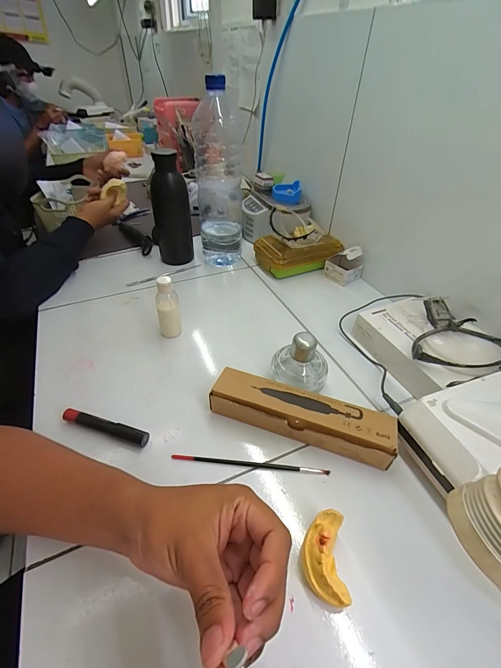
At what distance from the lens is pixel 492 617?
0.864ft

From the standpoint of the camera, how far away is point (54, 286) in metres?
0.587

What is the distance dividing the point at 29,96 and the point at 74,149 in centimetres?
126.3

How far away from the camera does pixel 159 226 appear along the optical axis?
713 mm

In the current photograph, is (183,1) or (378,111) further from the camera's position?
(183,1)

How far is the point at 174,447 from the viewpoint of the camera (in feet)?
1.204

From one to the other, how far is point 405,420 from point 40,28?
2.910 metres

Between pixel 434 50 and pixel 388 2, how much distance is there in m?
0.100

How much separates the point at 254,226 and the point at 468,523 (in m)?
0.641

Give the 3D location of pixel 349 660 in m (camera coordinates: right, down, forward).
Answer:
(0.075, 0.248, 0.241)

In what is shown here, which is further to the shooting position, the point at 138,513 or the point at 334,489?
the point at 334,489

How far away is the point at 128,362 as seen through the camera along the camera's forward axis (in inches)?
18.50

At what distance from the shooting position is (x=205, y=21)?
112.7 cm

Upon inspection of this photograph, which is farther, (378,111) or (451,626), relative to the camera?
(378,111)

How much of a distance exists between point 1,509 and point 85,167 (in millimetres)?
788

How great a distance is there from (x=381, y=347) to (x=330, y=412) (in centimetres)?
16.4

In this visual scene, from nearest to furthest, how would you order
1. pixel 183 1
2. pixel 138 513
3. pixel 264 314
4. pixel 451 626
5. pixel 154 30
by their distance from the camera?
pixel 138 513, pixel 451 626, pixel 264 314, pixel 183 1, pixel 154 30

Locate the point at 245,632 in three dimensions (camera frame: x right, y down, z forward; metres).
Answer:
(-0.003, 0.156, 0.166)

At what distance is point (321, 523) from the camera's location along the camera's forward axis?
28.9 centimetres

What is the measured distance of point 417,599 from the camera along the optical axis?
0.272 metres

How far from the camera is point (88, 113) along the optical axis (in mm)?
1729

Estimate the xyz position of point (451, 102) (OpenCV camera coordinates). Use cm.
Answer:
(31.7, -36.6, 50.1)

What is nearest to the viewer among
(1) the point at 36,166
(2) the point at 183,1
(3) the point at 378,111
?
(3) the point at 378,111
